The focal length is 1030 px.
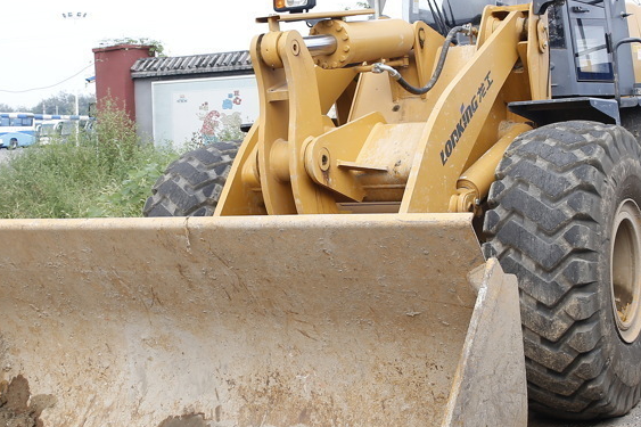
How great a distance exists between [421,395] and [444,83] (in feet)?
6.79

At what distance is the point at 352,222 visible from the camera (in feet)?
11.5

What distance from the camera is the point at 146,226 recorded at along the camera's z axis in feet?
13.2

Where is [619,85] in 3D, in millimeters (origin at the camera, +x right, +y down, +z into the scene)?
(1706, -727, 5885)

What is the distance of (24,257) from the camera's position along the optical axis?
4413 mm

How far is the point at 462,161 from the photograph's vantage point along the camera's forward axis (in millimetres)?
4665

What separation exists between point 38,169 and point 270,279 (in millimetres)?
9296

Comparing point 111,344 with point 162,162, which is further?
point 162,162

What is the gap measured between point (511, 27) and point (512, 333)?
2.26 metres

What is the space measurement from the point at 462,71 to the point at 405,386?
5.32ft

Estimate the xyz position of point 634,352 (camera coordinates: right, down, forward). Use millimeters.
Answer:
(1389, 613, 4603)

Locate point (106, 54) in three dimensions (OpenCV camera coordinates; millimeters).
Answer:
(-3520, -2624, 16900)

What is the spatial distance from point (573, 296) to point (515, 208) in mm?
427

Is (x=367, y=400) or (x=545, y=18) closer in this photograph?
(x=367, y=400)

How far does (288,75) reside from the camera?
4565mm

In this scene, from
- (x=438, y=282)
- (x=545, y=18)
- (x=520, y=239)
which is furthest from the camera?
(x=545, y=18)

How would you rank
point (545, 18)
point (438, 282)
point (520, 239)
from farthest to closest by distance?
point (545, 18)
point (520, 239)
point (438, 282)

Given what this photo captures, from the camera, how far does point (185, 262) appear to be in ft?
13.2

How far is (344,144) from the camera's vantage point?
475 centimetres

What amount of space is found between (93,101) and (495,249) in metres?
12.9

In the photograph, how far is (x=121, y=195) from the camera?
10800mm

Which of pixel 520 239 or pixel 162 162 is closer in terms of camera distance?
pixel 520 239

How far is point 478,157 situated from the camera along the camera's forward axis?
501cm
